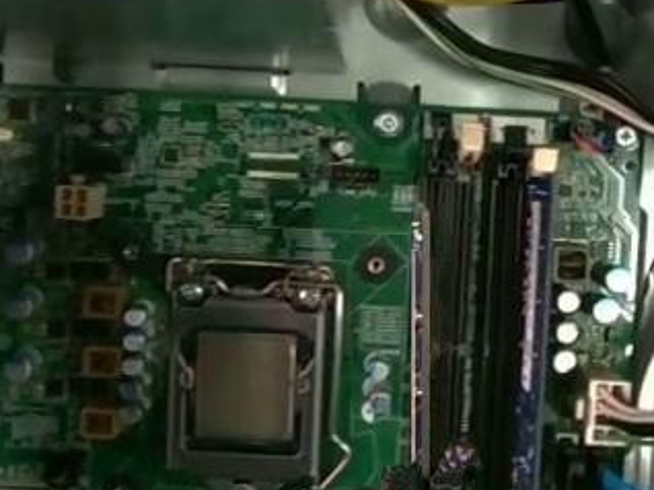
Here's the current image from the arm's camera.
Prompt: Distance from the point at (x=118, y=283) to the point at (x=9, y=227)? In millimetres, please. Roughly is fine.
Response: 38 millimeters

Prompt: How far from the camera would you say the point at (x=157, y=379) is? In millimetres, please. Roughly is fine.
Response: 258 millimeters

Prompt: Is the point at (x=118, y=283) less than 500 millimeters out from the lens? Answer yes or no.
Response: Yes

